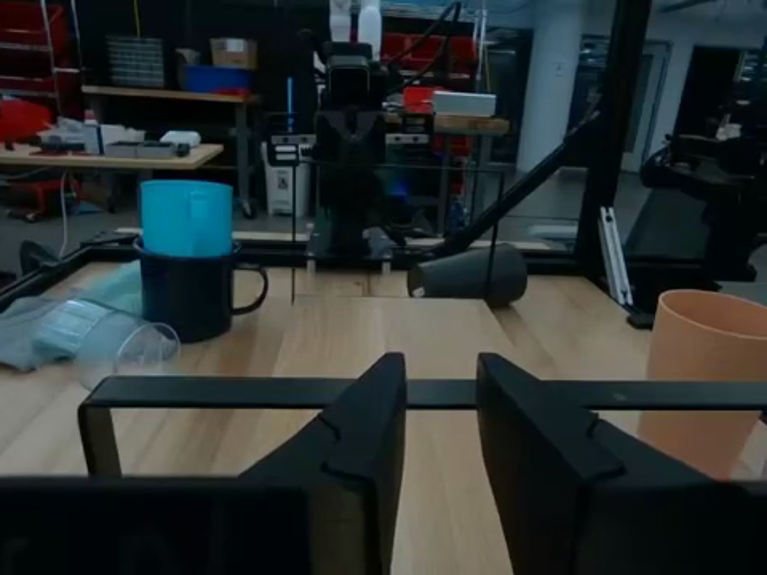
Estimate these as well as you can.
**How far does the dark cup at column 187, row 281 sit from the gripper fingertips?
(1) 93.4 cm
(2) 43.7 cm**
(2)

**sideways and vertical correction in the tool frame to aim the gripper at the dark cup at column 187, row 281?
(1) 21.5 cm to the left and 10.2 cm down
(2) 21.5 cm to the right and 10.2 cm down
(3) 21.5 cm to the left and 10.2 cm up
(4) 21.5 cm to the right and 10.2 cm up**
(1)

